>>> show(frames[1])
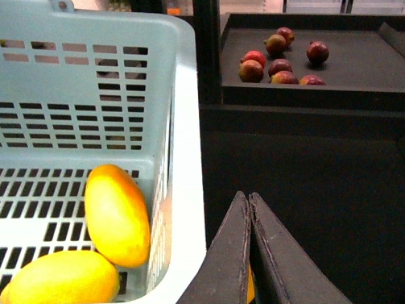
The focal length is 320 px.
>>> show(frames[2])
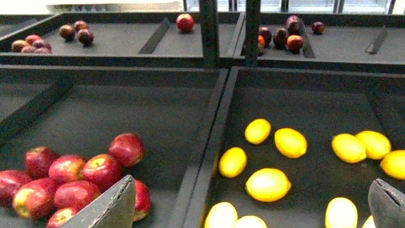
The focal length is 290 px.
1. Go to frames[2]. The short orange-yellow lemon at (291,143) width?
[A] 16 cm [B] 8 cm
[B]
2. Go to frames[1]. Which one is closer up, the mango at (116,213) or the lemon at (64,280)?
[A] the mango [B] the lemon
[B]
